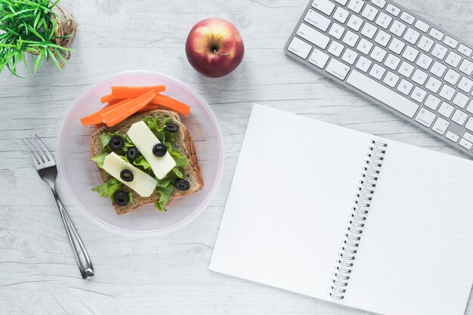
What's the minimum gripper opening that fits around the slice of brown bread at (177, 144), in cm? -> 13.3 cm
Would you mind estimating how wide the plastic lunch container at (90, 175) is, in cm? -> 20.0 cm
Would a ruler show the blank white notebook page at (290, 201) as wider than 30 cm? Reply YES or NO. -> NO
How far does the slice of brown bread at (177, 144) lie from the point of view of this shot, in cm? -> 84.7 cm
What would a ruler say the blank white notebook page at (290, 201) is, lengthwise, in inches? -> 8.3 in
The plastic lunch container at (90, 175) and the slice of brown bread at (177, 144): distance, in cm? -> 11.8 cm
